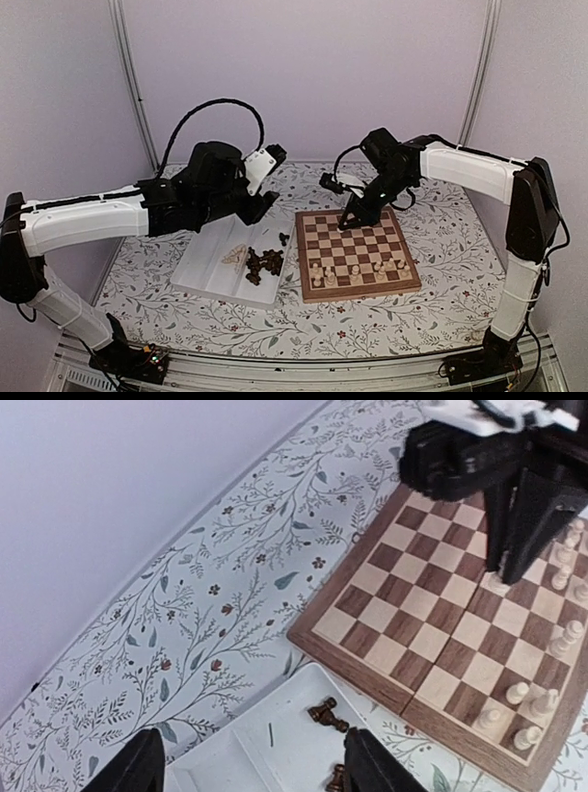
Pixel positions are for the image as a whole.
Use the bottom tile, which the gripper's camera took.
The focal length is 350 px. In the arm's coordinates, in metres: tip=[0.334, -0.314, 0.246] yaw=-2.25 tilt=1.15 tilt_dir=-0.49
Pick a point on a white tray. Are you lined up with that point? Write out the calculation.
White tray: at (224, 765)
Going straight down, the gripper lands at: (357, 779)
Gap right in the picture ≈ -0.133 m
Gap up in the picture ≈ 0.024 m
Picture right, in the arm's axes = (cos(yaw), sin(yaw)) = (cos(-2.25), sin(-2.25)) = (-0.628, -0.778)
Picture up, in the arm's axes = (-sin(yaw), cos(yaw)) = (0.778, -0.628)
Move = gap right · picture right + gap up · picture up = -0.133 · (-0.628, -0.778) + 0.024 · (0.778, -0.628) = (0.102, 0.088) m
Target = tip + move = (0.334, -0.314) + (0.102, 0.088) = (0.436, -0.226) m
Length of the move = √(0.102² + 0.088²) = 0.135 m
Lined up (within 0.02 m)? 0.135 ≥ 0.02, so no
